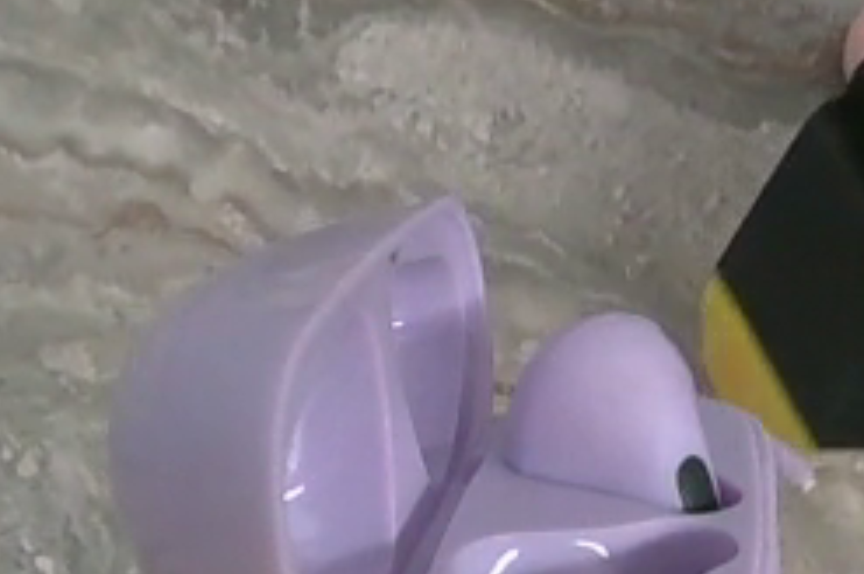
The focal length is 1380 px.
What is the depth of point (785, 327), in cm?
23.2
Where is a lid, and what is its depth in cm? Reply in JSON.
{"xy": [302, 407], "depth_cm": 7.0}
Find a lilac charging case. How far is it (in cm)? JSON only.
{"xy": [550, 572], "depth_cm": 7.9}
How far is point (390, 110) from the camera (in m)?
0.306
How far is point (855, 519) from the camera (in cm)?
28.2
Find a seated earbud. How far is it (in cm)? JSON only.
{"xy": [603, 414], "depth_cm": 8.7}
